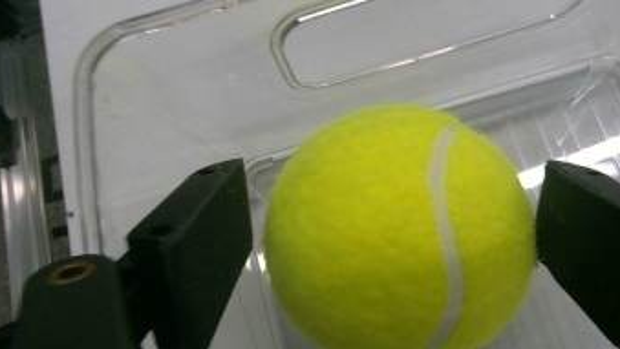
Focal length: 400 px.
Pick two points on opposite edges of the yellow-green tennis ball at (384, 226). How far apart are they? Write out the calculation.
Actual span ≈ 6.4 cm
Opposite edges: (297, 154), (503, 326)
Span in the image = sqrt((503 - 297)^2 + (326 - 154)^2) = 268 px
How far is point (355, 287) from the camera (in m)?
0.082
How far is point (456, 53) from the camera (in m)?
0.152
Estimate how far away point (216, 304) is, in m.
0.084
